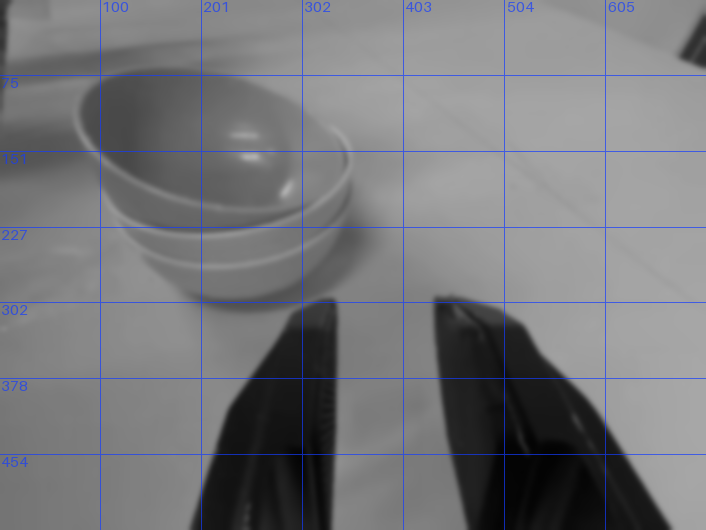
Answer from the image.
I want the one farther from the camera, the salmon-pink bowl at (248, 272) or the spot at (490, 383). the salmon-pink bowl at (248, 272)
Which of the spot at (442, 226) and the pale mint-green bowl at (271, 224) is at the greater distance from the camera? the spot at (442, 226)
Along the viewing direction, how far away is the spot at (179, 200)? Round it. 19 centimeters
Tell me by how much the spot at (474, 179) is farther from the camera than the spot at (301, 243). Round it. 15 centimeters
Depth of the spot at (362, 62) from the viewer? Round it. 52 centimeters
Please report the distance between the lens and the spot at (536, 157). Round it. 39 centimeters
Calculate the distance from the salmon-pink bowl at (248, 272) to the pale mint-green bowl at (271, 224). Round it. 3 centimeters
